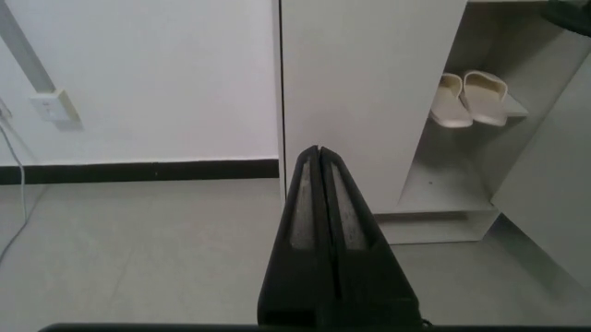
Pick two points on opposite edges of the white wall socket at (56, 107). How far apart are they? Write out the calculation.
Physical span ≈ 7.6 cm
Endpoints: (41, 115), (70, 100)
Span in pixels = √((70 − 41)² + (115 − 100)²) = 33 px
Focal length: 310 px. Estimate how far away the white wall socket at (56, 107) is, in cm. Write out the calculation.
Distance from the camera = focal length × physical span / span in pixels = 310 × 7.6 / 33 = 71.4 cm
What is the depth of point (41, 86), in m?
0.662
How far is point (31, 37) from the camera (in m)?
0.608
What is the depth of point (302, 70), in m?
0.402
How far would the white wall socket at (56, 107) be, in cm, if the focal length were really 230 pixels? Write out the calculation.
Distance from the camera = focal length × physical span / span in pixels = 230 × 7.6 / 33 = 53.0 cm
